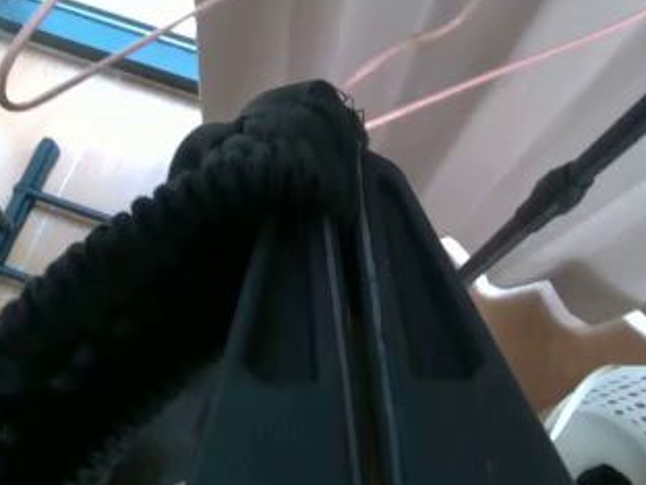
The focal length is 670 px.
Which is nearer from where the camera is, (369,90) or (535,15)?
(535,15)

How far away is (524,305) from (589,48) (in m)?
0.758

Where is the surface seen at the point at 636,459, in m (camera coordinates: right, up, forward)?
(0.573, -0.395, 1.293)

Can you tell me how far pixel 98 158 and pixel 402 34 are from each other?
2.580 feet

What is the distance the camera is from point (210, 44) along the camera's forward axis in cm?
89.7

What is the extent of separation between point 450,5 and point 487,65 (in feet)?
0.280

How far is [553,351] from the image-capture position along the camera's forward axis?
137.6cm

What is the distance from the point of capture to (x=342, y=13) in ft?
2.519

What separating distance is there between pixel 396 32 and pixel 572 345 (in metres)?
0.835

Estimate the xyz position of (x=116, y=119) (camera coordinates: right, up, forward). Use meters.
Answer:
(-0.437, 0.262, 1.399)

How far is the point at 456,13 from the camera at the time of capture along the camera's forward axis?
0.756 metres

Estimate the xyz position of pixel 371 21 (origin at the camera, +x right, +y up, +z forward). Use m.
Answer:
(0.058, 0.263, 0.792)

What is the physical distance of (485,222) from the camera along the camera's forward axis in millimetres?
1236

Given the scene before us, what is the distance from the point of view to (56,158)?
4.433 feet

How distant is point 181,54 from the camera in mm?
1403

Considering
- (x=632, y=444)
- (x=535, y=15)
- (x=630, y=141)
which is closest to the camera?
(x=630, y=141)

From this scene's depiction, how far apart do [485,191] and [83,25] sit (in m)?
0.906

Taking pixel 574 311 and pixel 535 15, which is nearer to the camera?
pixel 535 15

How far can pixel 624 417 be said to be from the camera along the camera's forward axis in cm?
126.6

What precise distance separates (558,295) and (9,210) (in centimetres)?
108.4

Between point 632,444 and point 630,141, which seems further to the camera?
point 632,444

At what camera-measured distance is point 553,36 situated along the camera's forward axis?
705mm

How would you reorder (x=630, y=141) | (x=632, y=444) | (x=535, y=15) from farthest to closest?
(x=632, y=444), (x=535, y=15), (x=630, y=141)
